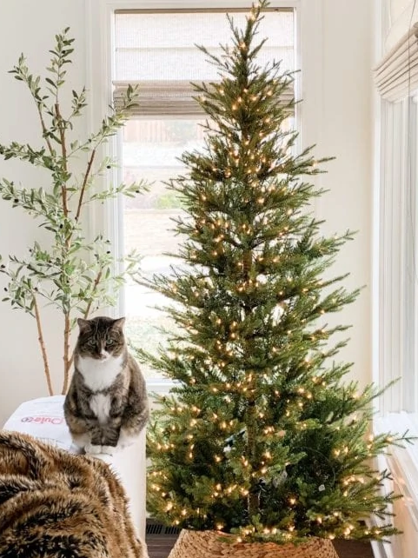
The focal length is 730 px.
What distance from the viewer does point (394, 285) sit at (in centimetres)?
296

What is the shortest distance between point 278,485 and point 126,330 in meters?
1.27

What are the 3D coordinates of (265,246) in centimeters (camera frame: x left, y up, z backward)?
(-19, 11, -246)

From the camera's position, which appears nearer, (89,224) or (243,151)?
(243,151)

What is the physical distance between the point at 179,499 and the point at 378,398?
42.4 inches

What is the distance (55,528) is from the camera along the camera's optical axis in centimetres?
131

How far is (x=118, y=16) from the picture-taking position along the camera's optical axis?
3.41 meters

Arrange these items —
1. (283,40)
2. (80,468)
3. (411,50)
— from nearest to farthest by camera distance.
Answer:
(80,468) < (411,50) < (283,40)

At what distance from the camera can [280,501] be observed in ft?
8.23

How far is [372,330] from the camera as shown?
10.9ft

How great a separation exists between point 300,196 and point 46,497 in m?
1.45

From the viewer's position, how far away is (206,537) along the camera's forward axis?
2628 mm

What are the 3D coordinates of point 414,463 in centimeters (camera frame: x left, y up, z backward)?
(-72, -65, -253)

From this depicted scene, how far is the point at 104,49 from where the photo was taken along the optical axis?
337 cm

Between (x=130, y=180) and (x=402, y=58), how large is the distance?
1466 mm

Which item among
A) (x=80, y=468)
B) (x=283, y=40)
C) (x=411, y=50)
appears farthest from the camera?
(x=283, y=40)

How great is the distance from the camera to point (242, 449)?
8.05 feet

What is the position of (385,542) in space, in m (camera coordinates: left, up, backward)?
(-0.65, -0.98, -2.67)

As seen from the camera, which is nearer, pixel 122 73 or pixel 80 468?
pixel 80 468

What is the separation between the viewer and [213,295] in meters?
2.48

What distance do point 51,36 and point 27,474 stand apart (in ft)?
8.07

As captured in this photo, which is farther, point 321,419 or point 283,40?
point 283,40

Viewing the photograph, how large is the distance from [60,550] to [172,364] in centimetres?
128
